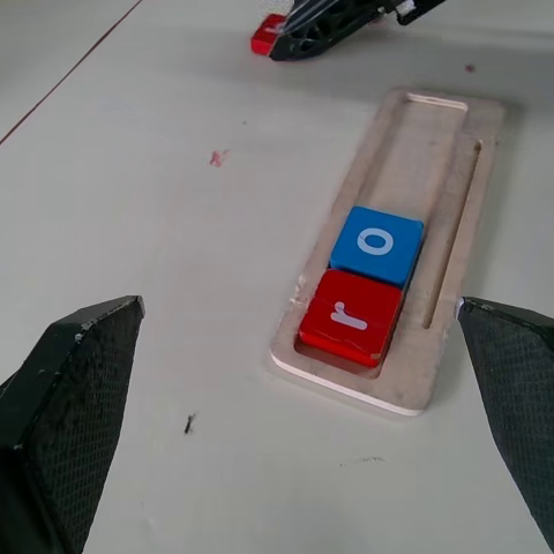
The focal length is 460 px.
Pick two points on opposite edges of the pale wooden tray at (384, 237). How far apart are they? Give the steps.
True span ≈ 5.8 cm
Edges: (328, 220), (467, 264)
Apparent span = √((467 - 328)² + (264 - 220)²) = 146 px
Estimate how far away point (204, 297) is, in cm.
18.6
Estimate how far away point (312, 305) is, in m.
0.17
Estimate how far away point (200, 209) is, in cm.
21.2
